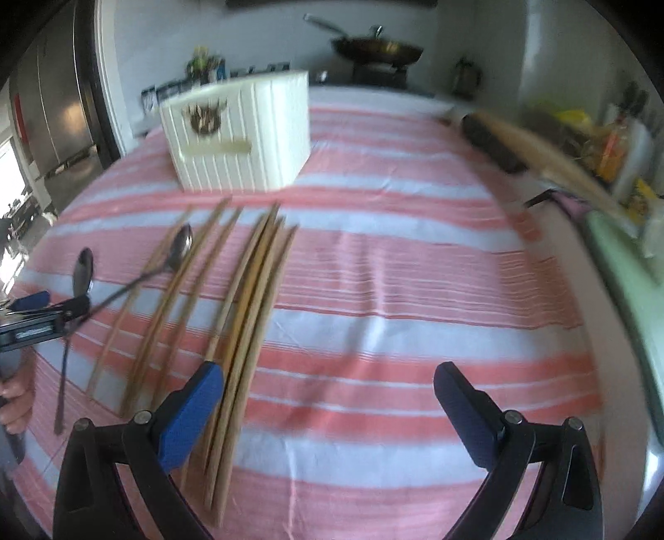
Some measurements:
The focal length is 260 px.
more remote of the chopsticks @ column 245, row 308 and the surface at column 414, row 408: the chopsticks @ column 245, row 308
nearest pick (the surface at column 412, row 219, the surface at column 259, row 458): the surface at column 259, row 458
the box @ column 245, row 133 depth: 8.2 in
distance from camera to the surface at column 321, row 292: 7.1 in
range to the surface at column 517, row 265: 7.5 in
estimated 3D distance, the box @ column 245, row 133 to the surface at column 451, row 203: 9.0 in
